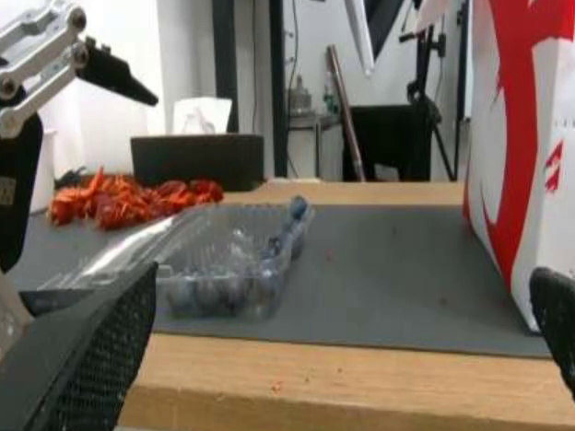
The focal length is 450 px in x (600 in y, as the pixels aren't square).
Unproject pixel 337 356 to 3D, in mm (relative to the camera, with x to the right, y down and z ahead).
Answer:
(30, 64, 262)

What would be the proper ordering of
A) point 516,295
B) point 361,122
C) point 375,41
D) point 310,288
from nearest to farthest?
point 516,295, point 310,288, point 375,41, point 361,122

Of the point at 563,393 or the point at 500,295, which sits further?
the point at 500,295

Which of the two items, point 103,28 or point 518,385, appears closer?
point 518,385

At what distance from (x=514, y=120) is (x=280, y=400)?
21.1 centimetres

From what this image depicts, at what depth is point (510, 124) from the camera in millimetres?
308

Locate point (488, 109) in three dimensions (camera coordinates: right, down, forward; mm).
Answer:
(160, -63, 353)

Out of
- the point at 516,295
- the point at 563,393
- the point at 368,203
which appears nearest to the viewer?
the point at 563,393

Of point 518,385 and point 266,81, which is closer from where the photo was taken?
point 518,385

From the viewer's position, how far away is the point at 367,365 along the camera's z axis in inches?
9.87

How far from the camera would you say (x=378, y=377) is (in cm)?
23.8

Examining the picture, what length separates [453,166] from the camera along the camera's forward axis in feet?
8.756

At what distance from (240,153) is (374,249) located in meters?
0.404

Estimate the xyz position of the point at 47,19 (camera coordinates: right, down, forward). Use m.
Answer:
(-0.118, -0.072, 0.229)

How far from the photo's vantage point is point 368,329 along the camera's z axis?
29.0cm

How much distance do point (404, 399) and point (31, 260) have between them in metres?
0.408

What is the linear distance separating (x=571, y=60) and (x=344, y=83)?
2719 mm

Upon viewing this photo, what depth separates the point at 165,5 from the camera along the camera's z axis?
0.942 m

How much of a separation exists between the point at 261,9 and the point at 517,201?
1.201 meters

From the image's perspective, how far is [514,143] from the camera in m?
0.299

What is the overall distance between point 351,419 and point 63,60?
19.4cm

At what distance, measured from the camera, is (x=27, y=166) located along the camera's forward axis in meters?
0.228

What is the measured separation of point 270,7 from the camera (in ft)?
4.903
